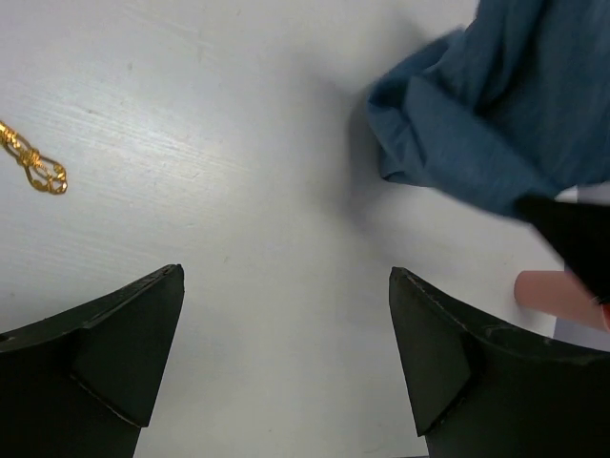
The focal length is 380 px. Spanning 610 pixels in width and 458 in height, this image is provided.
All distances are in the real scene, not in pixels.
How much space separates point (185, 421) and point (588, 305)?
540 millimetres

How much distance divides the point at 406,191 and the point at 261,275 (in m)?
0.223

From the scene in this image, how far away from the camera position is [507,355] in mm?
64

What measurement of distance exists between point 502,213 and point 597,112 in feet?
0.279

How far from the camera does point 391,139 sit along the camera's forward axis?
32.3 centimetres

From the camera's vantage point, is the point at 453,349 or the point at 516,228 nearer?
the point at 453,349

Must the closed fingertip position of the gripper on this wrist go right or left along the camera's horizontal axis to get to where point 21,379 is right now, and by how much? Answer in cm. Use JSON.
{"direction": "left", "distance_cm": 4.3}

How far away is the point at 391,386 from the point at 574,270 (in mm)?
295

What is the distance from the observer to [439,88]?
29.5 cm

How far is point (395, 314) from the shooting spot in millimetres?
140

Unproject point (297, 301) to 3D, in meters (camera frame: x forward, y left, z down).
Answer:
(0.410, 0.000, 0.076)

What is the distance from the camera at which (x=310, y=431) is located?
0.424m

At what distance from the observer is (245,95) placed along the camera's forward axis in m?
0.370

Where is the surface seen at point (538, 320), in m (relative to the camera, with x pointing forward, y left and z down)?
(0.650, -0.422, 0.153)

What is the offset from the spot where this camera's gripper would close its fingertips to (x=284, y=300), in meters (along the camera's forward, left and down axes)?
(0.252, 0.009, 0.055)

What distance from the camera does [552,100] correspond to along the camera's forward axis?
9.96 inches

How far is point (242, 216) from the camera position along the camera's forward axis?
37.4 cm

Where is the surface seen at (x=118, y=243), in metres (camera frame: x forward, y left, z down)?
(0.320, 0.154, 0.010)

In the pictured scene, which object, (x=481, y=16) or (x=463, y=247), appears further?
(x=463, y=247)

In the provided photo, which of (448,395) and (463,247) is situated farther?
(463,247)

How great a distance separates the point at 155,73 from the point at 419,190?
341mm

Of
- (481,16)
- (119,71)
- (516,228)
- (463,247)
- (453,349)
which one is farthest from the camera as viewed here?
(516,228)

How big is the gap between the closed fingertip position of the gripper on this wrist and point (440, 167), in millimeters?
185

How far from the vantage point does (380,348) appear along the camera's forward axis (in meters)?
0.471

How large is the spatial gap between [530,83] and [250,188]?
25.0 cm

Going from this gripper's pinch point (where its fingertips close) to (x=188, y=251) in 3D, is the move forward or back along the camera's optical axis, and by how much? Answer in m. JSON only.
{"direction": "forward", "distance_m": 0.199}

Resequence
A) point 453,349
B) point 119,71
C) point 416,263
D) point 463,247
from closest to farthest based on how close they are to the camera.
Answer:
point 453,349
point 119,71
point 416,263
point 463,247
